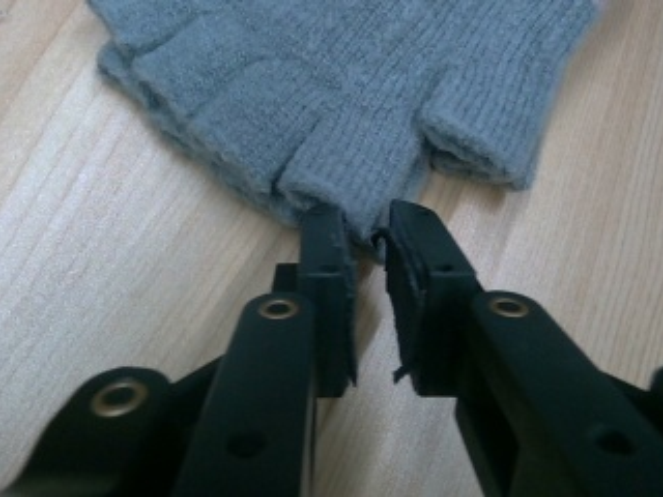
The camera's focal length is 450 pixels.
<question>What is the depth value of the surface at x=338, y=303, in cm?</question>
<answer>7.9 centimetres</answer>
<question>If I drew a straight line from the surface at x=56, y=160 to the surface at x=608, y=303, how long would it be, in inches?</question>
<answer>6.0 inches</answer>
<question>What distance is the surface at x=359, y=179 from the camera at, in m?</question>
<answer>0.106 metres</answer>
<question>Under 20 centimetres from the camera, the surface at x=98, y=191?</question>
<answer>Yep</answer>
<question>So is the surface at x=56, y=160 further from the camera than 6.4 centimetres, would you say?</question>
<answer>Yep</answer>
